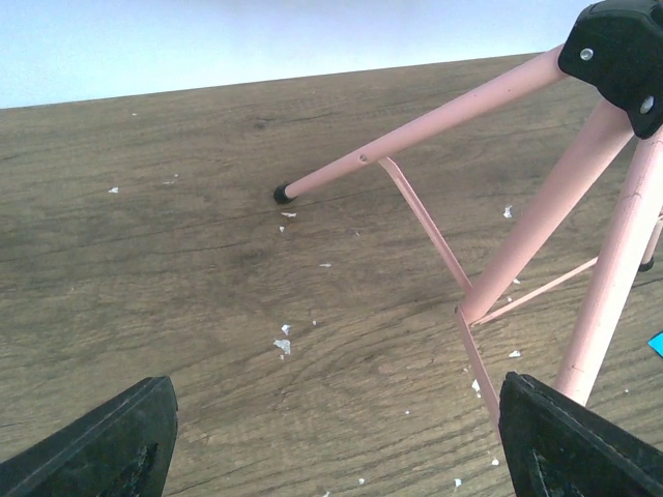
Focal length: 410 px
Query: Is the pink leg at column 640, row 202 left or right of the gripper, and by how much? (in cm)
Result: Right: 10.6 centimeters
Query: Suppose you drive the end effector forward by 4 centimeters. Would you still come up short of the pink leg at column 640, row 202? True or false?
Result: True
Query: According to the camera on the gripper, do we move up or down to point at the pink leg at column 640, row 202?
Result: Up
